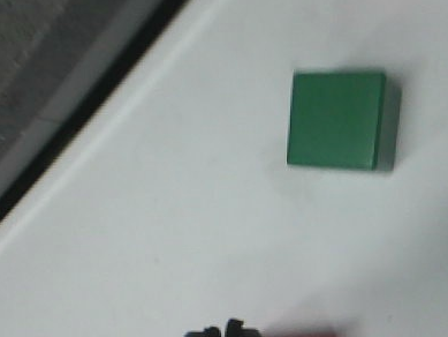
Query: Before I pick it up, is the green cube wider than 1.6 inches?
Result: Yes
